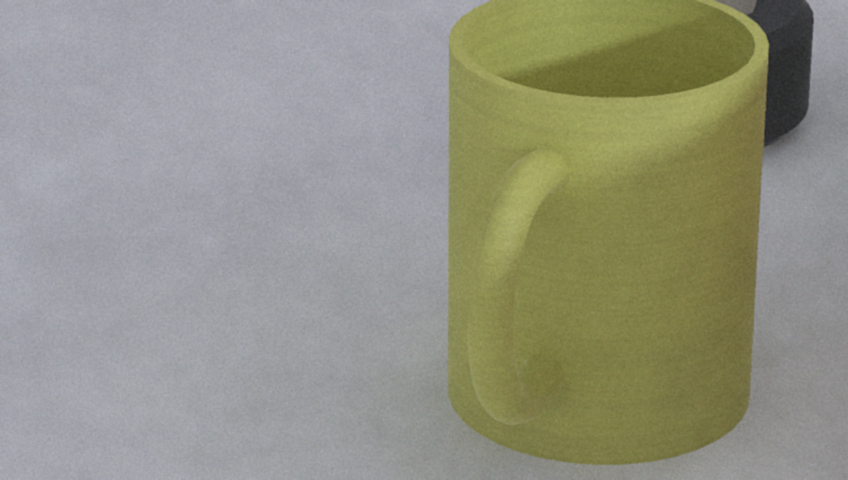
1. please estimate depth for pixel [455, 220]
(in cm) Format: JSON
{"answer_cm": 68.5}
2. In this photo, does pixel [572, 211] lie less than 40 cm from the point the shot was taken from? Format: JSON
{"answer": false}
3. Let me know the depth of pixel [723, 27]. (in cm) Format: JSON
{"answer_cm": 69.5}
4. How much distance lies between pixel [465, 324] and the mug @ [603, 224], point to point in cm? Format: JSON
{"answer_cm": 5.0}
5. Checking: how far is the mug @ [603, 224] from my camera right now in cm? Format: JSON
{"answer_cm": 65.7}
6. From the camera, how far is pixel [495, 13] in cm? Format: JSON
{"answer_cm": 69.7}
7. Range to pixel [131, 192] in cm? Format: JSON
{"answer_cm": 81.7}
